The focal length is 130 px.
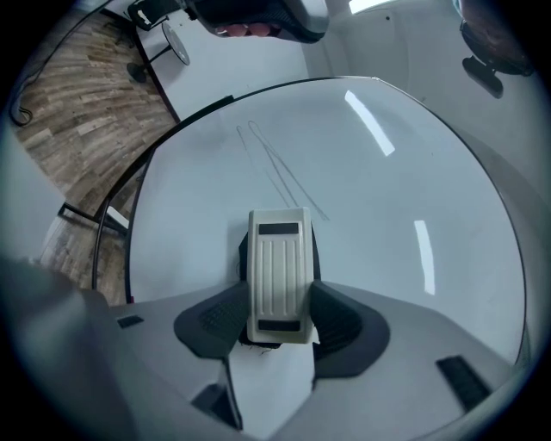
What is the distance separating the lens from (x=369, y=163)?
0.475 feet

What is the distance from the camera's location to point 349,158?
0.153m

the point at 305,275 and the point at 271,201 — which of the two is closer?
the point at 305,275

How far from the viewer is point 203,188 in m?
0.185

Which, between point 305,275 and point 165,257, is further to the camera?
point 165,257

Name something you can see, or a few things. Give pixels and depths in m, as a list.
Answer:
- eraser (277, 275): 0.093 m
- board (387, 225): 0.115 m

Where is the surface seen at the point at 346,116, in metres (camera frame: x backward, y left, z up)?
(-0.189, -0.129, 0.196)

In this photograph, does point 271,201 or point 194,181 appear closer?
point 271,201

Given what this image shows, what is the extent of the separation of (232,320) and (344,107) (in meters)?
0.370

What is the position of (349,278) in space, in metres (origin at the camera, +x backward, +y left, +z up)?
(-0.107, -0.067, -0.054)

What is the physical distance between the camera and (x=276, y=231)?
0.099 m

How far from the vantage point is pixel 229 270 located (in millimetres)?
133

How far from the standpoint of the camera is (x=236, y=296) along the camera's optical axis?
2.96 inches

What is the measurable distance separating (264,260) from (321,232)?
0.216 ft

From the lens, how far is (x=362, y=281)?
0.340 feet

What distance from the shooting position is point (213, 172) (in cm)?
19.3

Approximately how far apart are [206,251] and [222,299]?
0.101 meters

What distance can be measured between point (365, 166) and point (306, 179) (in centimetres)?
8.3
